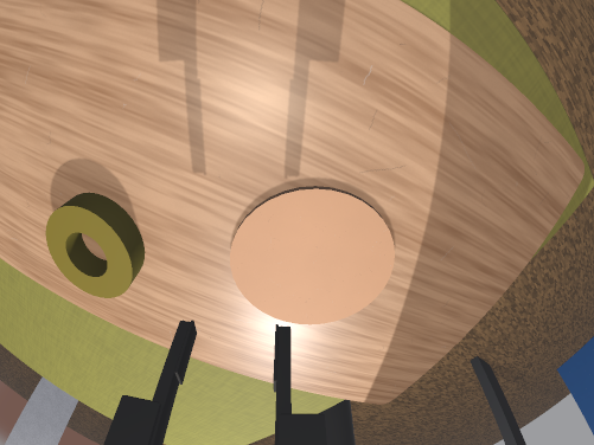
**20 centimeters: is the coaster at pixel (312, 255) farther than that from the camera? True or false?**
false

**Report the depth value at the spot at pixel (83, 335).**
22.0 centimeters

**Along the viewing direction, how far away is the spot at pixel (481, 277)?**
18.5 centimeters

